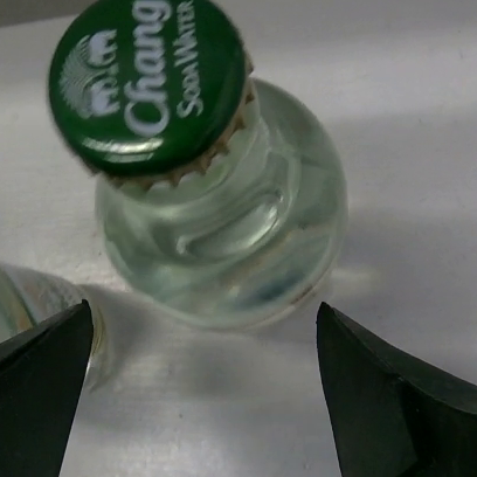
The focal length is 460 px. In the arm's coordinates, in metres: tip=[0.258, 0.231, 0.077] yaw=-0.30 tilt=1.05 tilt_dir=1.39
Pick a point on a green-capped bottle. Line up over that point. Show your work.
Green-capped bottle: pixel (221, 223)
Spot straight below the gripper: (202, 318)
Gap right in the picture ≈ 0.020 m
Gap up in the picture ≈ 0.014 m
Picture right, in the arm's axes = (cos(yaw), sin(yaw)) = (cos(-0.30), sin(-0.30)) = (0.955, -0.296)
Picture up, in the arm's axes = (-sin(yaw), cos(yaw)) = (0.296, 0.955)
Move = gap right × picture right + gap up × picture up = 0.020 × (0.955, -0.296) + 0.014 × (0.296, 0.955) = (0.023, 0.007) m
Target = tip + move = (0.258, 0.231) + (0.023, 0.007) = (0.281, 0.238) m
Length of the move = √(0.023² + 0.007²) = 0.024 m
Lined up before the move (within 0.02 m)? 0.024 ≥ 0.02, so no
